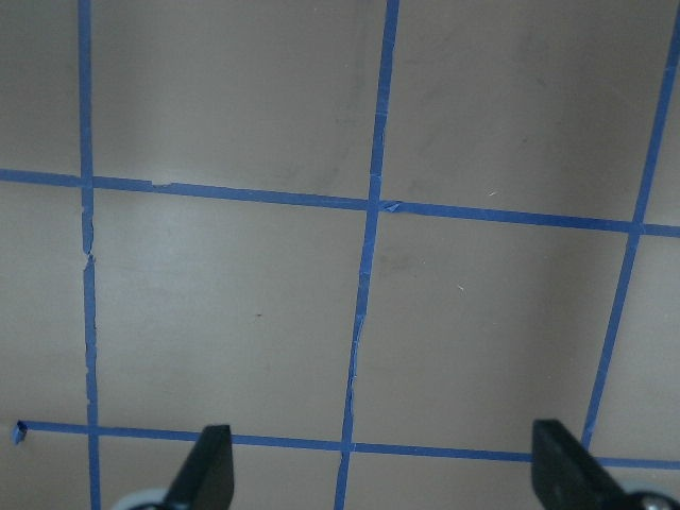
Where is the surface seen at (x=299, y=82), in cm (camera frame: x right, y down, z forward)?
(-3.5, -14.2, 40.0)

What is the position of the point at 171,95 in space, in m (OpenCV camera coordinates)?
(-0.138, -0.131, 0.400)

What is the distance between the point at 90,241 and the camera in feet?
1.394

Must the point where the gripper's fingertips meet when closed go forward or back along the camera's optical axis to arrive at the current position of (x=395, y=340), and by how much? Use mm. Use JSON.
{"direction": "forward", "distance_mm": 294}

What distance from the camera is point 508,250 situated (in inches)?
17.19

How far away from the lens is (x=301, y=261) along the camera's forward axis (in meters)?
0.434

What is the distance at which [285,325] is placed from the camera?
0.448 metres

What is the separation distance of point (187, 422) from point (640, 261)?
0.442m

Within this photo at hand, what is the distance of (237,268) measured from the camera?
434 mm

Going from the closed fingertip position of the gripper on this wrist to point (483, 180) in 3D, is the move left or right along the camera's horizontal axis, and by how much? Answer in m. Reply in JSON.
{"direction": "right", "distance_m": 0.109}

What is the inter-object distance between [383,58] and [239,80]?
11.7 cm

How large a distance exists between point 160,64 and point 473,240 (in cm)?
29.8

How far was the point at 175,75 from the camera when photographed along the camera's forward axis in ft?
1.300

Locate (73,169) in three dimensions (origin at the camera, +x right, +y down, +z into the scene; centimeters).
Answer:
(-22.3, -7.3, 41.1)

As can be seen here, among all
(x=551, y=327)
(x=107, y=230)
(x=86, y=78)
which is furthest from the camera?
(x=551, y=327)

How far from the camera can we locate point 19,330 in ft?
1.448

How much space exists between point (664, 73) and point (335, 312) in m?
0.341

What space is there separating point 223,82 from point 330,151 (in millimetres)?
102

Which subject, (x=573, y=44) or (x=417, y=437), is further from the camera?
(x=417, y=437)

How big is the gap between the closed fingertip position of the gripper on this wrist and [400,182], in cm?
28.9

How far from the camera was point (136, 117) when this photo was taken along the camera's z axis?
403 mm

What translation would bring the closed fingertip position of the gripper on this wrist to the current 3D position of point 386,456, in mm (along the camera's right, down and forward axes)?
(31, 137, 322)

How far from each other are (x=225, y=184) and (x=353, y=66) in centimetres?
14.3

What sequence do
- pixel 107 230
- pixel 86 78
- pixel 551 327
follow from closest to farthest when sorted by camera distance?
pixel 86 78 → pixel 107 230 → pixel 551 327

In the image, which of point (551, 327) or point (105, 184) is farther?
point (551, 327)

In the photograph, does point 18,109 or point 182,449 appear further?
point 182,449

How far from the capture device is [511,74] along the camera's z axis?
402 mm
